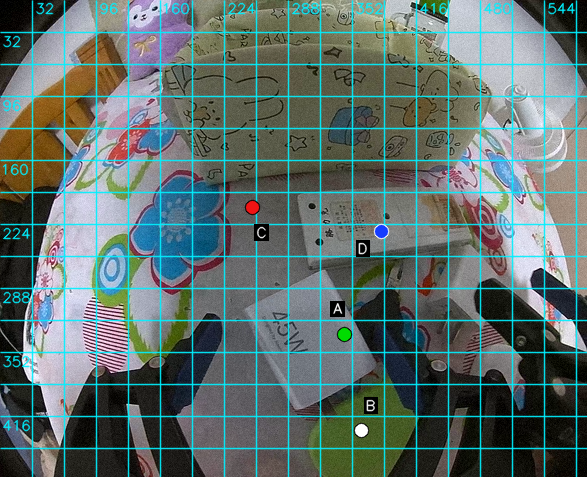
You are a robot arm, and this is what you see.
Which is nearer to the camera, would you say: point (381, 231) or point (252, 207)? point (381, 231)
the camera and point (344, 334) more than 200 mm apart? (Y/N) N.
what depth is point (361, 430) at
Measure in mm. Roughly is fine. 97
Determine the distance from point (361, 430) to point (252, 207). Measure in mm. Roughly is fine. 157
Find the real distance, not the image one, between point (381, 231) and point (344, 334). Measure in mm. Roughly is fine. 63
